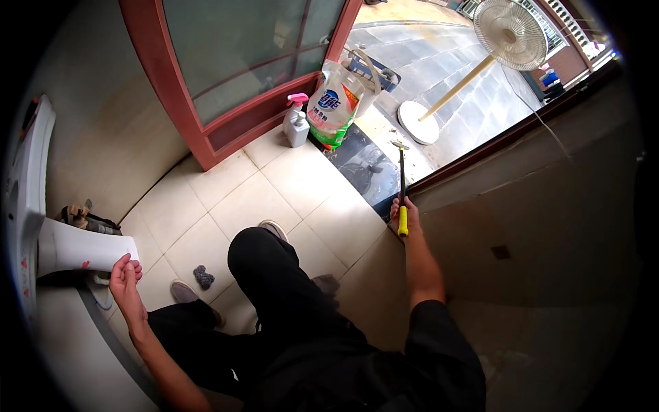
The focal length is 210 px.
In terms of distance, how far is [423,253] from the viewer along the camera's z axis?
1.671 feet

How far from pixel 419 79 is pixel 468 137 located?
0.65m

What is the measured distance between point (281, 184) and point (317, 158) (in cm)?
22.1

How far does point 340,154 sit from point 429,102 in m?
0.99

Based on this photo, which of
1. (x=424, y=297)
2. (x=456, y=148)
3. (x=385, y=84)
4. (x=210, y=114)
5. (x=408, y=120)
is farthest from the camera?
(x=456, y=148)

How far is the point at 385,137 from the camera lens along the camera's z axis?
114.6cm

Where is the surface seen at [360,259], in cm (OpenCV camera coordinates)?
(14.1, 24.0, 91.6)

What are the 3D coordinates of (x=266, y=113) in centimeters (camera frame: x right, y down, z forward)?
(-25.5, -38.2, 78.7)

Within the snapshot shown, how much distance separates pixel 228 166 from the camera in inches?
34.48

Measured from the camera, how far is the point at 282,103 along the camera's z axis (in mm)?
781

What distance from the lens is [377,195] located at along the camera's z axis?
3.415 feet

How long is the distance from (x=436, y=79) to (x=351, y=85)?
147.1 cm

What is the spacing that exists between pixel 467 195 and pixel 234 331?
3.284ft

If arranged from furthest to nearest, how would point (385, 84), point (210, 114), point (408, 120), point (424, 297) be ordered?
1. point (408, 120)
2. point (385, 84)
3. point (210, 114)
4. point (424, 297)

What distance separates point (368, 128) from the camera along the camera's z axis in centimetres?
113.0

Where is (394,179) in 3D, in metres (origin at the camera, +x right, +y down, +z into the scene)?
(0.345, -0.137, 1.061)

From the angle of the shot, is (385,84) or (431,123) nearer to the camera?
(385,84)

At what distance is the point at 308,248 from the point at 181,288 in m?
0.58

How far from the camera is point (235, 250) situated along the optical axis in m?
0.38

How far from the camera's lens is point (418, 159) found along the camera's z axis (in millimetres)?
1168

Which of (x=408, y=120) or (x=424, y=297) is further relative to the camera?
(x=408, y=120)

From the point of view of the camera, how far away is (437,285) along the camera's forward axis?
41.9cm
